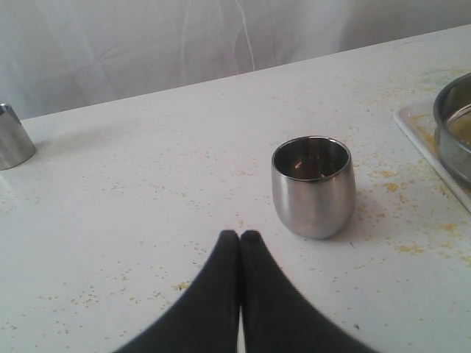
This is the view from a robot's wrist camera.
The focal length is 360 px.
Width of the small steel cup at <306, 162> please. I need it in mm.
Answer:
around 68 millimetres
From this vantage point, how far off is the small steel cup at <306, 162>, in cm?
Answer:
around 34.2 centimetres
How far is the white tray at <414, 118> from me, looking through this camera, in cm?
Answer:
around 46.2 centimetres
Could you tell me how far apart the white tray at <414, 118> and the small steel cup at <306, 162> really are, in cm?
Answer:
around 20.7 centimetres
